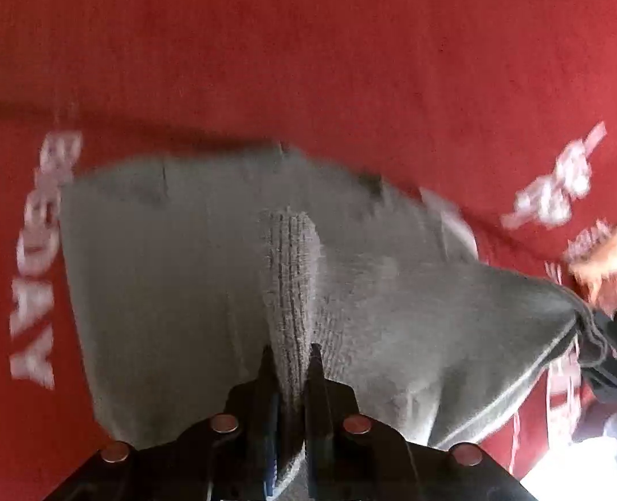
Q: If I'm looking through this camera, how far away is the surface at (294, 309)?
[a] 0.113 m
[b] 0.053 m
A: a
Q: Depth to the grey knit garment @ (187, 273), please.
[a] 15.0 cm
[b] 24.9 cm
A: b
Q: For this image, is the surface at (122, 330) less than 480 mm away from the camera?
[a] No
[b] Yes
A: b
